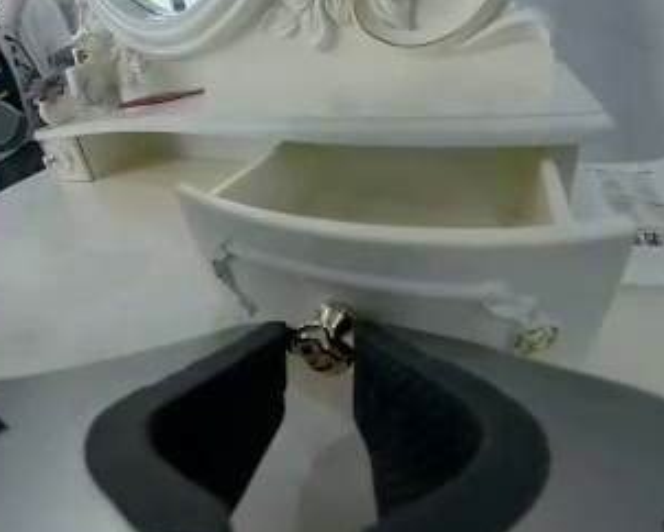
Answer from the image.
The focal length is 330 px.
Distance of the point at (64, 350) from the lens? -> 17.5 cm.
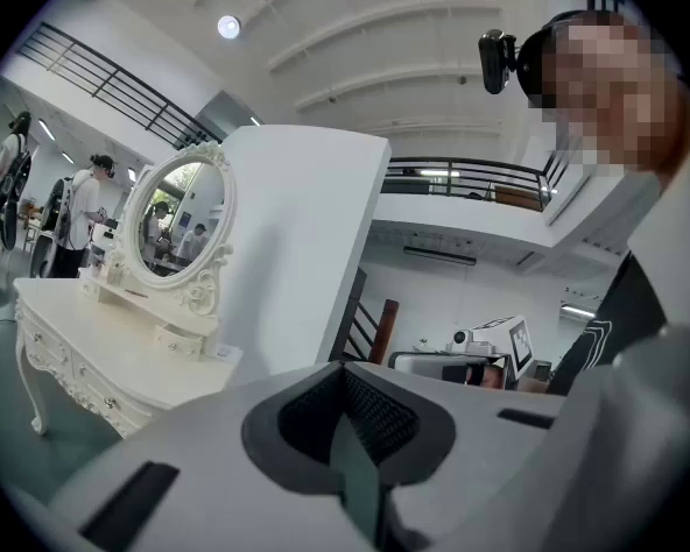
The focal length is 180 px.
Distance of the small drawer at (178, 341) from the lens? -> 40.5 cm.
